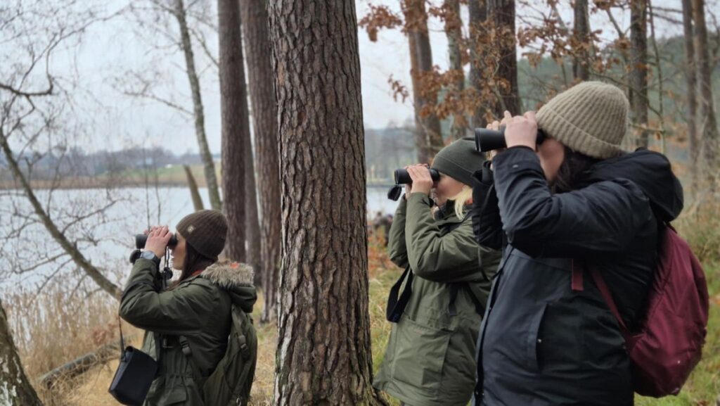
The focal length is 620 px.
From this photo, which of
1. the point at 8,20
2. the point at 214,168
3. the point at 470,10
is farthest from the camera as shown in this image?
the point at 214,168

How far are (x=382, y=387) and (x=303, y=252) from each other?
84 centimetres

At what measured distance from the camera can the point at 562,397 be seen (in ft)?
6.39

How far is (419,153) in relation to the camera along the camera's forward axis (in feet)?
40.9

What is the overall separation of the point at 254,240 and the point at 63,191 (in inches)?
155

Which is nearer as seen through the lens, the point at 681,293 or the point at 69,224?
the point at 681,293

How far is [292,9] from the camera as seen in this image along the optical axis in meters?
3.39

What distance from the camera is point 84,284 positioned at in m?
9.70

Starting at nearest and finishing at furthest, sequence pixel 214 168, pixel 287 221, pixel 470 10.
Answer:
pixel 287 221, pixel 470 10, pixel 214 168

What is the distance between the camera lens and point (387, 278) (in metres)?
7.44

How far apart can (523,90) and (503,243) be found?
890 centimetres

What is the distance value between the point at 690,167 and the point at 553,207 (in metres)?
10.8

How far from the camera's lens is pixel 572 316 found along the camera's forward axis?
6.36 feet

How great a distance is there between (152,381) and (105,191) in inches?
411

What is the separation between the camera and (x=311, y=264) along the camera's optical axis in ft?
11.2

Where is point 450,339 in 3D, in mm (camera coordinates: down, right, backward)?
(632, 418, -2857)

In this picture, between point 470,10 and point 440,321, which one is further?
point 470,10

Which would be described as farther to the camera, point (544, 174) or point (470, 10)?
point (470, 10)

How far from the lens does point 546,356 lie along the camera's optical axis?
1958 millimetres

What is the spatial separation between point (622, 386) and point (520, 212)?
652 millimetres

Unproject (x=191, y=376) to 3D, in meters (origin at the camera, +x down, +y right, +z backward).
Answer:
(0.87, -0.84, -3.09)

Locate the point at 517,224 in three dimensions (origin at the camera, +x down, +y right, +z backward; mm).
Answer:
(67, 482, -1885)

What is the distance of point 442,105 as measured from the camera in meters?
8.11
